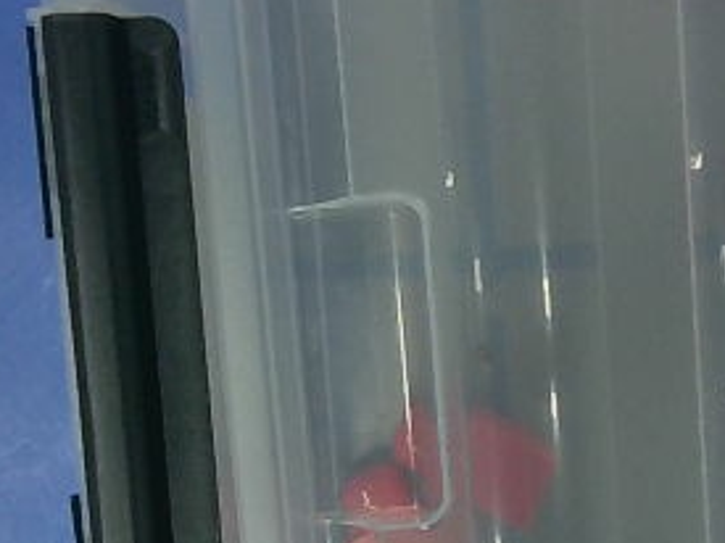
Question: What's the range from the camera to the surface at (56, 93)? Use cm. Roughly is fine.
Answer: 29 cm

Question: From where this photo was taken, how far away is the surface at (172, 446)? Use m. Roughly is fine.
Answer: 0.30 m

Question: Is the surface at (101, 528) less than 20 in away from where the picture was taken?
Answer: Yes

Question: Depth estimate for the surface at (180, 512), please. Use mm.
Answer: 301 mm

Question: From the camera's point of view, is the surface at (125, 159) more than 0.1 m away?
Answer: Yes

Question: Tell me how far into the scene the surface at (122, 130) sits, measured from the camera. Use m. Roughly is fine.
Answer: 0.29 m

